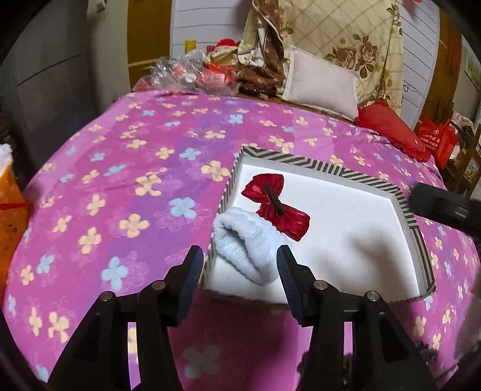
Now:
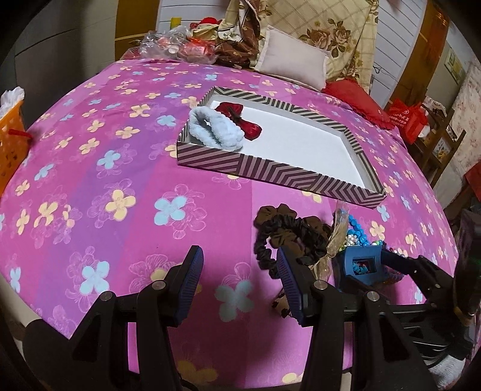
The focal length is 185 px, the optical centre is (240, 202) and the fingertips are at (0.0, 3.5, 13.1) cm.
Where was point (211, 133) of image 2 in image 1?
[245, 252]
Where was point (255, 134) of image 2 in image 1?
[302, 230]
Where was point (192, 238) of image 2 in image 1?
out of view
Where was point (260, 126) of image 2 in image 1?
[307, 214]
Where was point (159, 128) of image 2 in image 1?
[174, 223]
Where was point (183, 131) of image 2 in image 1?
[210, 250]
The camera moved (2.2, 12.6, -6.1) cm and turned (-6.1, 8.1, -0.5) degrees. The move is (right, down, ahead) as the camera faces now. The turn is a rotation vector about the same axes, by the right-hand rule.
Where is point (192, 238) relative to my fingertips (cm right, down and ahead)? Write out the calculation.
Same point in image 1: out of view, so can't triangulate
Estimated depth ~ 17.7 cm
Right of the camera ~ -4.7 cm
Down from the camera ~ 3.6 cm
From the fingertips = (right, down, depth) - fingertips = (-4.7, 3.6, 17.7) - (0.0, 3.5, 13.1) = (-4.7, 0.1, 4.6) cm
Between the fingers? no
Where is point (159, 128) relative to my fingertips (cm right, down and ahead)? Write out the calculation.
Same point in image 1: (174, 223)
Lens distortion: too large to triangulate
Estimated depth ~ 27.3 cm
Right of the camera ~ -13.6 cm
Down from the camera ~ -12.4 cm
From the fingertips = (right, down, depth) - fingertips = (-13.6, -12.4, 27.3) - (0.0, 3.5, 13.1) = (-13.6, -15.9, 14.2) cm
Between the fingers? no
